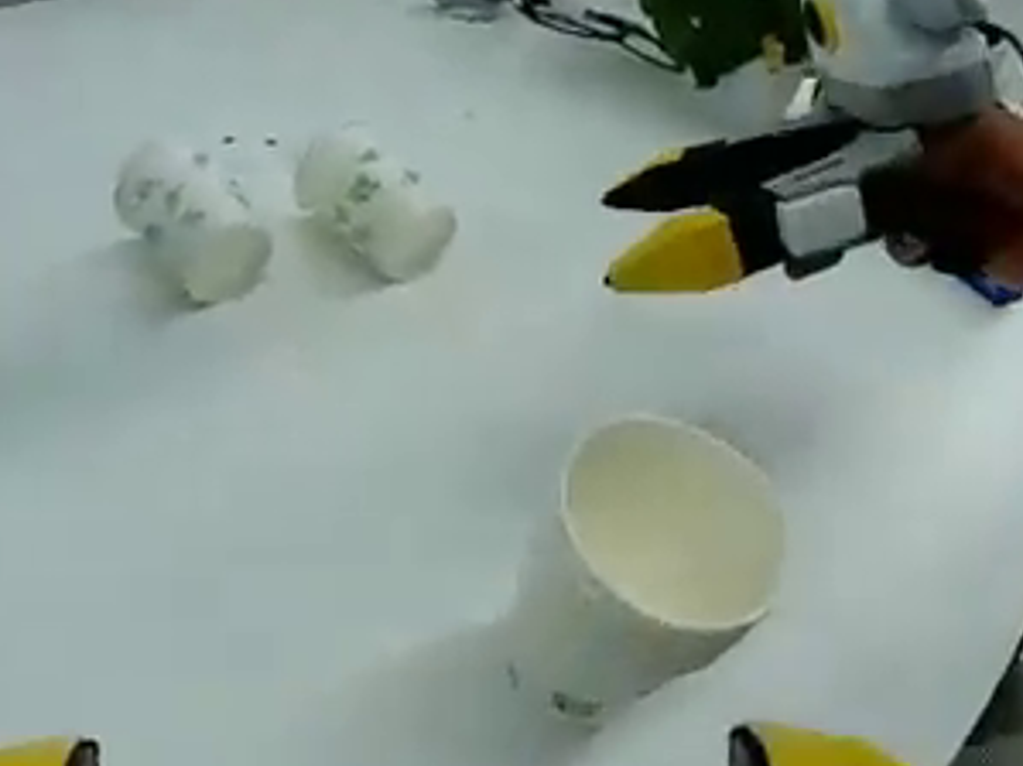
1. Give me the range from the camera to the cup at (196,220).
It's 14.1 in away.
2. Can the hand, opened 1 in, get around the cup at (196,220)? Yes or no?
No.
